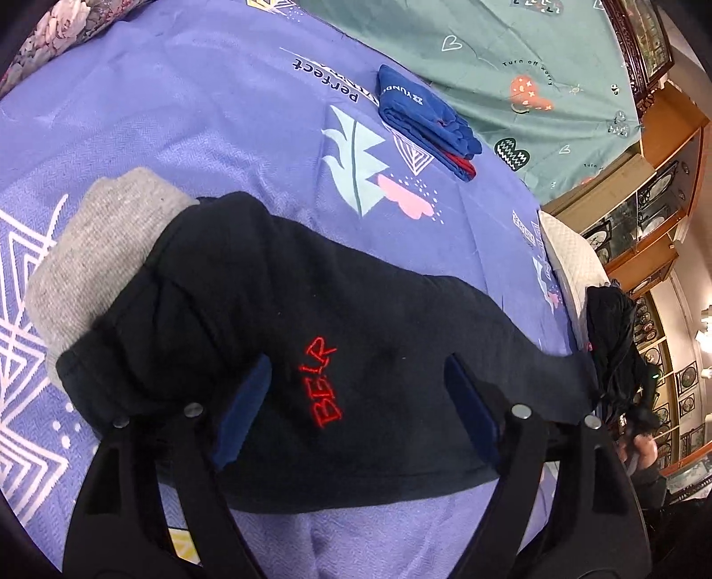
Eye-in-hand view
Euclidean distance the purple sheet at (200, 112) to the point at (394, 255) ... 0.219 m
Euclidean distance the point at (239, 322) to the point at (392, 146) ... 0.327 m
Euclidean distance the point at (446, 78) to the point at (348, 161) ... 0.461 m
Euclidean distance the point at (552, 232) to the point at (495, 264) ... 0.549 m
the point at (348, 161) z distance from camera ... 0.268 m
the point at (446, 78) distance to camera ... 0.479 m
